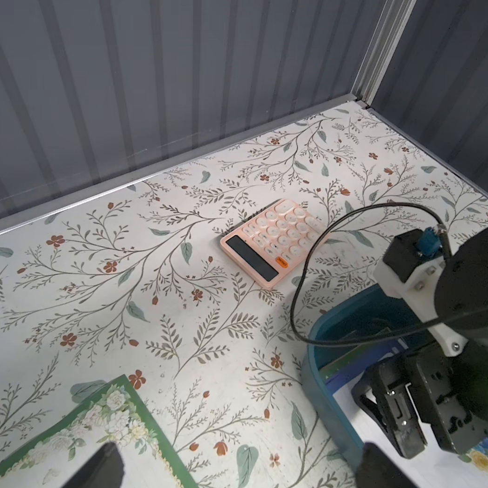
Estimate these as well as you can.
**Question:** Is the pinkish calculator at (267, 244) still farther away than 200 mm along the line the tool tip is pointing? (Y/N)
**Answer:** Y

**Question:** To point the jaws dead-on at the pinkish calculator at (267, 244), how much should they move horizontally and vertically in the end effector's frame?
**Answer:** Move the gripper 38 mm to the right and 53 mm down.

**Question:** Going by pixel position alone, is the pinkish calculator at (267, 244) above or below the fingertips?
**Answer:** The pinkish calculator at (267, 244) appears above the fingertips in the photo.

